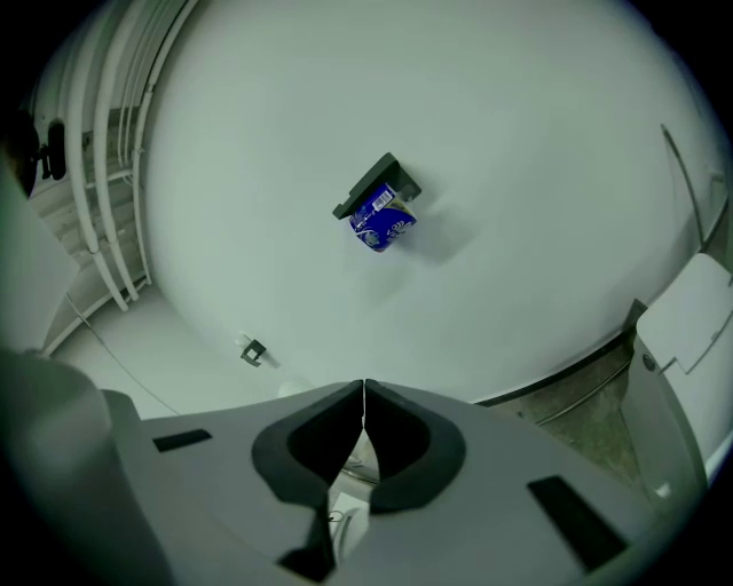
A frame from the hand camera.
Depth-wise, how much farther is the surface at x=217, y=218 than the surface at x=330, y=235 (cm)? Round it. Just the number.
8
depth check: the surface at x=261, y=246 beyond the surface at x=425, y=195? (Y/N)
Y
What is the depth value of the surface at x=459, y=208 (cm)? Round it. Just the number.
35
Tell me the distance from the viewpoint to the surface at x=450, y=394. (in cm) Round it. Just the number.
72
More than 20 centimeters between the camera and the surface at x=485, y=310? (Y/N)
Y
